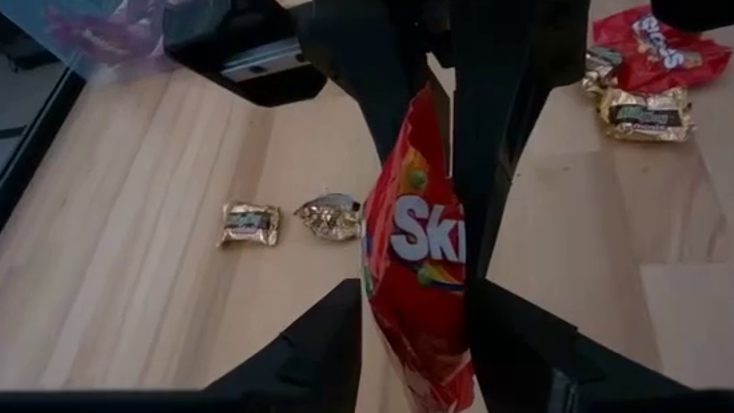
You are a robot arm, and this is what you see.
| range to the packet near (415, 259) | 0.089 m |
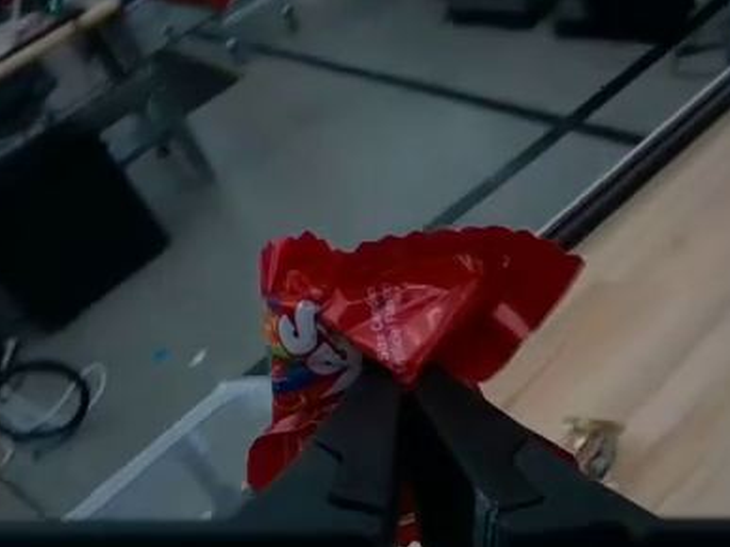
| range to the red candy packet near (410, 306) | 0.104 m |
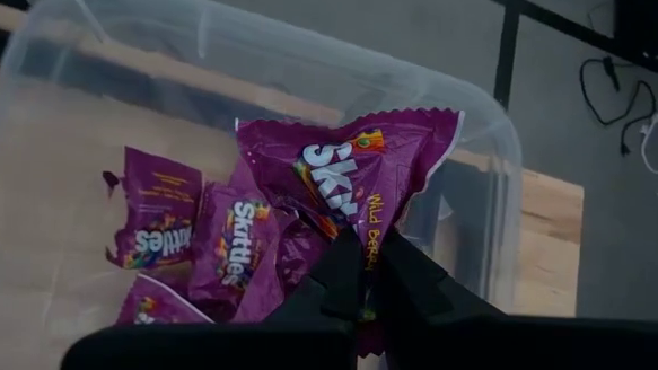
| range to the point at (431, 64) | 1.332 m |
